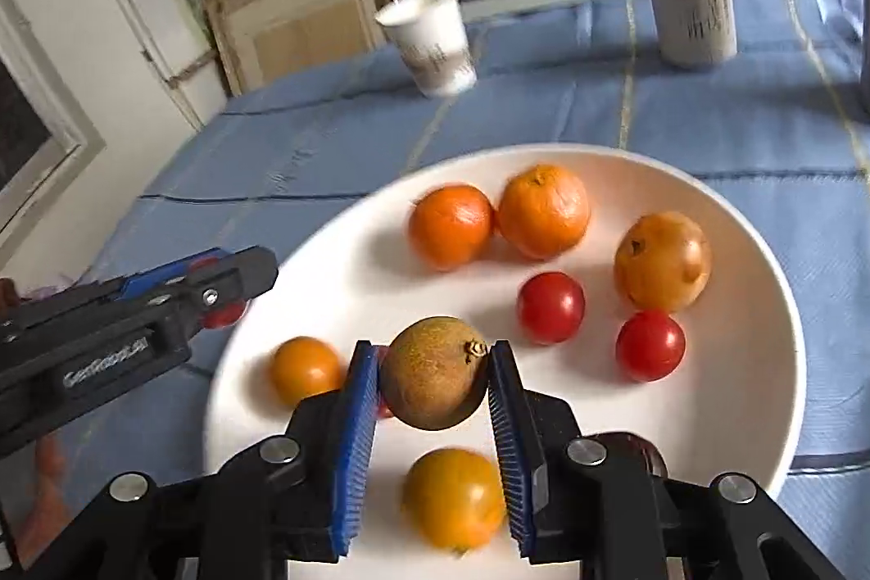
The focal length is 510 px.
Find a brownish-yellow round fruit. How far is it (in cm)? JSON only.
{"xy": [437, 372], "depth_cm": 11.4}
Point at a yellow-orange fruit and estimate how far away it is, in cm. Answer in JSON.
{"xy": [455, 496], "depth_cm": 14.5}
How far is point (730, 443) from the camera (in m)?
0.140
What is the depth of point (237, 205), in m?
0.436
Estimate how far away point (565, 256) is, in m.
0.245
